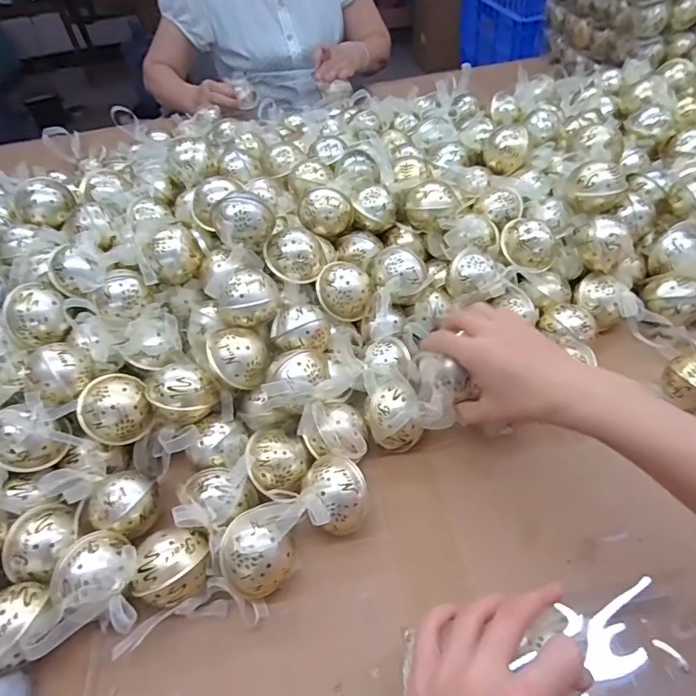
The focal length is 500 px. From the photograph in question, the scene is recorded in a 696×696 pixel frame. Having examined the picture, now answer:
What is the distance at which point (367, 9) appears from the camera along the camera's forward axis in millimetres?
1189

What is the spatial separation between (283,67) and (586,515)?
113.8 cm

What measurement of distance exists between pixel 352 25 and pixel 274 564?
1.25 m

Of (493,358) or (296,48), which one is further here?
(296,48)

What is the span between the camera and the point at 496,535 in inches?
15.45

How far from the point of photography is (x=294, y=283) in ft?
1.57

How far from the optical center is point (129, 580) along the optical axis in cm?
36.1

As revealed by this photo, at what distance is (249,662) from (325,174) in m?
0.48

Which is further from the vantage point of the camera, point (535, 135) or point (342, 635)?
point (535, 135)

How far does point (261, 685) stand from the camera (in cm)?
34.2

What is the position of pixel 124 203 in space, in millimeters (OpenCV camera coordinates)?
(-244, -157, 548)

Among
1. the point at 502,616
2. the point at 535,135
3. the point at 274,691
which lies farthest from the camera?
the point at 535,135

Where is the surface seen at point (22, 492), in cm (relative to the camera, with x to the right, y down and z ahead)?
(-26.7, 11.8, 41.2)

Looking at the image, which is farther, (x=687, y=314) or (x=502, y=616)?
(x=687, y=314)

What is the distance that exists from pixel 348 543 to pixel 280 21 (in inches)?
46.34

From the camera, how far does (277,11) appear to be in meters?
1.14

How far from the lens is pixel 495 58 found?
144.4 cm

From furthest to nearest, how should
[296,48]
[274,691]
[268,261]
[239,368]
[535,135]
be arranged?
[296,48]
[535,135]
[268,261]
[239,368]
[274,691]

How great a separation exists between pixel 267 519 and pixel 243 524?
1.7cm

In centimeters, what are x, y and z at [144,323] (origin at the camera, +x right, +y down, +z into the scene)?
(-18.9, -2.3, 46.7)

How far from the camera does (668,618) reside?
33.9cm

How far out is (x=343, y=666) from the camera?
345 mm

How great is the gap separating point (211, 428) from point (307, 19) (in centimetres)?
110.6
